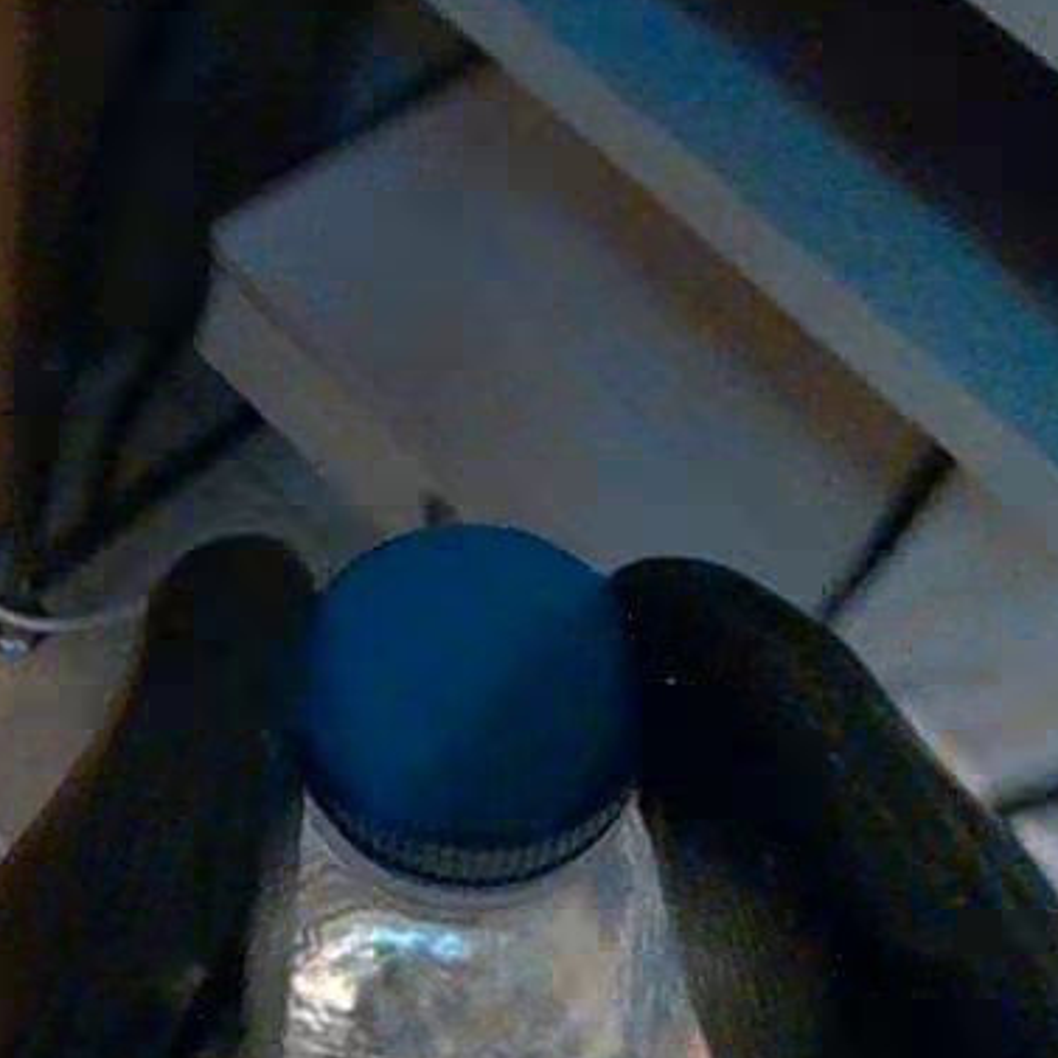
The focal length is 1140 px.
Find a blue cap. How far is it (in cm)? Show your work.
Position in the image: (464, 688)
Edges: (468, 526), (468, 885)
Size in the image = 885 - 526 = 359 px
True size ≈ 2.8 cm
Depth = focal length · true size / size in the image = 1140 · 2.8 / 359 = 8.9 cm
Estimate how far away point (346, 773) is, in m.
0.08
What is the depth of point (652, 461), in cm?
47.3
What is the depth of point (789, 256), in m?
0.18
